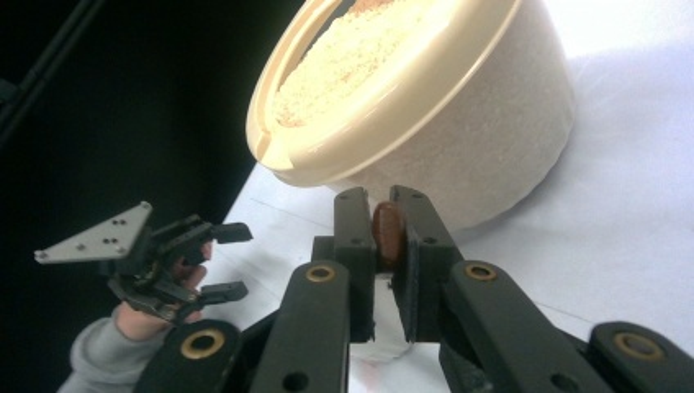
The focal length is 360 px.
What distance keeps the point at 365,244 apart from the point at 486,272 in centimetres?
2.6

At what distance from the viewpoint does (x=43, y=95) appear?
0.897 meters

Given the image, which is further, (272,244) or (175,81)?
(175,81)

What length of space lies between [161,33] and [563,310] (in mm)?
1191

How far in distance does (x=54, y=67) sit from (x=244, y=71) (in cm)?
50.3

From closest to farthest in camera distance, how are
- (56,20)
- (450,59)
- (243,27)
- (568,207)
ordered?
(450,59)
(568,207)
(56,20)
(243,27)

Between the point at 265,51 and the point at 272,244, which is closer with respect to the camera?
the point at 272,244

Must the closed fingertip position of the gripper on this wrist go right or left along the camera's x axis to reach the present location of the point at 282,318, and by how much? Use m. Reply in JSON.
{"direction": "left", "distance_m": 0.019}

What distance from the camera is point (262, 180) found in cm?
55.5

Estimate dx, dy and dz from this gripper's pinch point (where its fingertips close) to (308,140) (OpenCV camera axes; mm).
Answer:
(-27, -33, 57)

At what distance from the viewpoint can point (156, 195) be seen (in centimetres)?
107.7

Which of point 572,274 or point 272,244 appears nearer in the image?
point 572,274

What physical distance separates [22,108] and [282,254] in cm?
90.5

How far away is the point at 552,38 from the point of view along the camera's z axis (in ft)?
0.625

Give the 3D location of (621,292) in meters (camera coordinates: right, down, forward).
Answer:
(0.142, 0.050, 0.182)

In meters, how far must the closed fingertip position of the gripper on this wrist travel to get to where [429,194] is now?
0.097

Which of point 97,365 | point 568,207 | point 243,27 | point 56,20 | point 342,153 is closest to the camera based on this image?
point 342,153

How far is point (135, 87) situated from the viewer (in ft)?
3.311

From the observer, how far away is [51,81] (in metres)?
0.903

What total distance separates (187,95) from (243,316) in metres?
0.888

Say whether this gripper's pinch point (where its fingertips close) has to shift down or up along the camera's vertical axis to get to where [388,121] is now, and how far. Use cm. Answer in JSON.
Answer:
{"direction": "up", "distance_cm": 3.8}

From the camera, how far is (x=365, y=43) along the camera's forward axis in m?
0.226

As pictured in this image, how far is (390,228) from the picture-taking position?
92mm

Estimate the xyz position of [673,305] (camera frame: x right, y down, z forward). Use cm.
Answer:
(15.4, 5.2, 16.7)

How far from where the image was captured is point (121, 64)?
0.983m

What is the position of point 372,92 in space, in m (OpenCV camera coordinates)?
(0.011, -0.043, 0.148)

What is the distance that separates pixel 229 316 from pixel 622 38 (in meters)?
0.469
